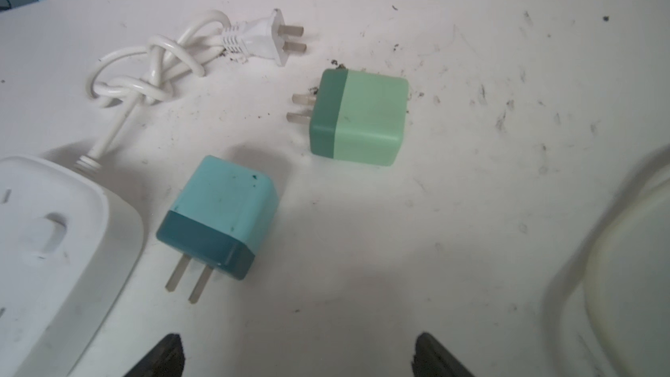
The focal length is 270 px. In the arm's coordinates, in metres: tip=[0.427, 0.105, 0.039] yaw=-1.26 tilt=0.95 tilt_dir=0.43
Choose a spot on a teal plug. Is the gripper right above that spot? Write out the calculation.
Teal plug: at (215, 225)
Spot straight below the gripper: (305, 344)
Offset right in the picture ~ -0.036 m
Offset up in the picture ~ 0.044 m
Picture right, in the arm's axes = (cos(yaw), sin(yaw)) = (cos(-1.26), sin(-1.26)) = (0.306, -0.952)
Picture up, in the arm's axes = (-sin(yaw), cos(yaw)) = (0.952, 0.306)
Move = offset right * picture right + offset up * picture up = -0.036 * (0.306, -0.952) + 0.044 * (0.952, 0.306) = (0.031, 0.048) m
Target = tip + move = (0.427, 0.105) + (0.031, 0.048) = (0.458, 0.153) m
Length of the move = sqrt(0.031**2 + 0.048**2) = 0.057 m
Lined up (within 0.02 m)? 0.057 >= 0.02, so no
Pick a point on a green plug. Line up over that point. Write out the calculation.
Green plug: at (359, 102)
Spot straight below the gripper: (305, 344)
Offset right in the picture ~ 0.032 m
Offset up in the picture ~ 0.100 m
Picture right, in the arm's axes = (cos(yaw), sin(yaw)) = (cos(-1.26), sin(-1.26)) = (0.306, -0.952)
Picture up, in the arm's axes = (-sin(yaw), cos(yaw)) = (0.952, 0.306)
Move = offset right * picture right + offset up * picture up = 0.032 * (0.306, -0.952) + 0.100 * (0.952, 0.306) = (0.105, 0.000) m
Target = tip + move = (0.427, 0.105) + (0.105, 0.000) = (0.532, 0.105) m
Length of the move = sqrt(0.105**2 + 0.000**2) = 0.105 m
Lined up already (within 0.02 m)? 0.105 >= 0.02, so no
